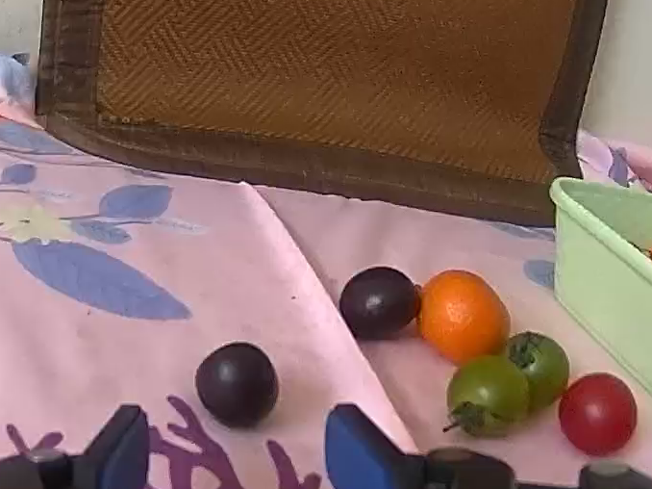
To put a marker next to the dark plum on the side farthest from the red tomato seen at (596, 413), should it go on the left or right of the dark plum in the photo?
left
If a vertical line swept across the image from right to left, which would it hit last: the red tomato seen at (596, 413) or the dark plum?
the dark plum
